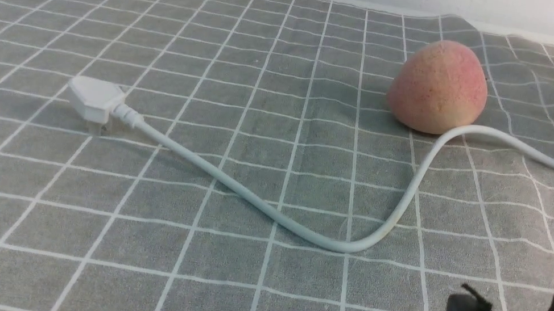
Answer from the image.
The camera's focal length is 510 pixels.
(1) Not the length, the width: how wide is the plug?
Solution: Approx. 31 mm.
